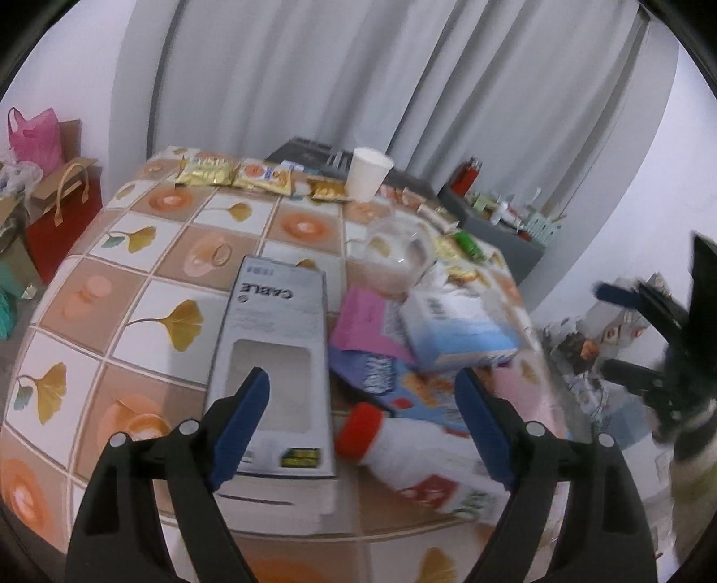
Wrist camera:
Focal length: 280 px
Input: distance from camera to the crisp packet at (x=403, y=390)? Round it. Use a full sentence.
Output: In this image, the depth of the crisp packet at (x=403, y=390) is roughly 20 cm.
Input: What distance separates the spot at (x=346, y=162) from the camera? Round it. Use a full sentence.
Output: The spot at (x=346, y=162) has a depth from the camera of 80 cm.
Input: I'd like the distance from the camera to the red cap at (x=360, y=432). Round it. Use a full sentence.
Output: From the lens, the red cap at (x=360, y=432) is about 15 cm away.
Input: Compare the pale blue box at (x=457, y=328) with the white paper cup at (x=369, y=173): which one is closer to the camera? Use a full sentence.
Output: Weighing the pale blue box at (x=457, y=328) against the white paper cup at (x=369, y=173) for camera distance, the nearer is the pale blue box.
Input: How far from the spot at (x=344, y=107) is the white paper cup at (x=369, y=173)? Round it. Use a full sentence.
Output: The Euclidean distance from the white paper cup at (x=369, y=173) to the spot at (x=344, y=107) measures 71 cm.
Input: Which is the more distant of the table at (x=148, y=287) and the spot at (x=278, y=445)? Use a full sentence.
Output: Given the table at (x=148, y=287) and the spot at (x=278, y=445), the farther one from the lens is the table at (x=148, y=287).
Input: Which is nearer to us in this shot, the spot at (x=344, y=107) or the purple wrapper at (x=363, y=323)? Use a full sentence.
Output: Between the spot at (x=344, y=107) and the purple wrapper at (x=363, y=323), the one closer to the camera is the purple wrapper at (x=363, y=323).
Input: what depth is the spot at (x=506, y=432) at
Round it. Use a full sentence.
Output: Relative to the camera, the spot at (x=506, y=432) sits at a depth of 7 cm.
